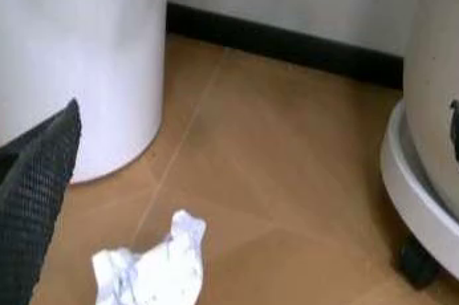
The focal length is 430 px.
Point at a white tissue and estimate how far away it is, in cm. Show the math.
Location: (150, 288)
Opposite edges: (96, 277), (201, 282)
Apparent size = √((201 - 96)² + (282 - 277)²) = 105 px
Physical size ≈ 12.4 cm
Distance from the camera = focal length × physical size / apparent size = 430 × 12.4 / 105 = 50.8 cm
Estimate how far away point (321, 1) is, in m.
0.979
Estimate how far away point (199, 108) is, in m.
0.879
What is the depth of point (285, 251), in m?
0.635
